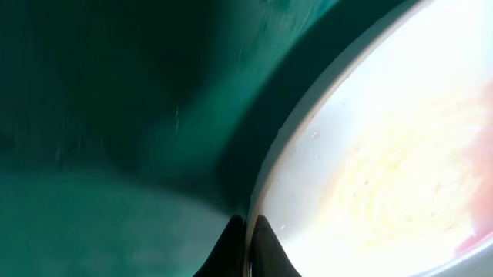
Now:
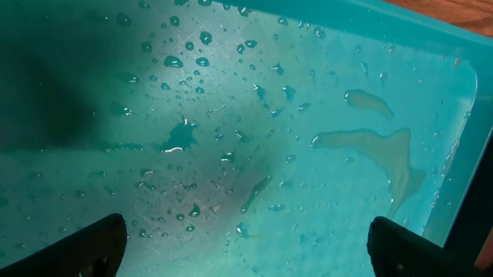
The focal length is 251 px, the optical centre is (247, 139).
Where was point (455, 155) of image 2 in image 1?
out of view
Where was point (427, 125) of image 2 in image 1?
out of view
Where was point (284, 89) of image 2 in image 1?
out of view
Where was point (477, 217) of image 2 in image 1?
out of view
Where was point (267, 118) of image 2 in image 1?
out of view
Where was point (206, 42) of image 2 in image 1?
out of view
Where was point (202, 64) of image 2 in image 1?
out of view
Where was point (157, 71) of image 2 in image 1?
out of view
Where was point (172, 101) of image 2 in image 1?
out of view
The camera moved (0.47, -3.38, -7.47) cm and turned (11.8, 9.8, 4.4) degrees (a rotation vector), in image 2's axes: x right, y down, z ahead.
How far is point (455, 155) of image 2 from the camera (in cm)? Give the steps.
Same point in image 1: out of view, so can't triangulate
Depth by eye ≈ 22.8 cm
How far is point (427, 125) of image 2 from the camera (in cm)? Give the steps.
Same point in image 1: out of view, so can't triangulate
Depth by eye ≈ 20.2 cm
